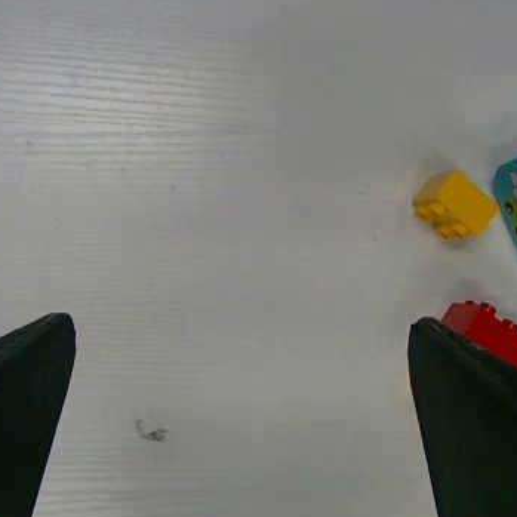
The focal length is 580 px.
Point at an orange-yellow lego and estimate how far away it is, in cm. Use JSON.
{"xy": [452, 202], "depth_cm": 29.3}
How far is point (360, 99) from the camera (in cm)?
31.8
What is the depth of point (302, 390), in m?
0.31
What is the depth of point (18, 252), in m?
0.29
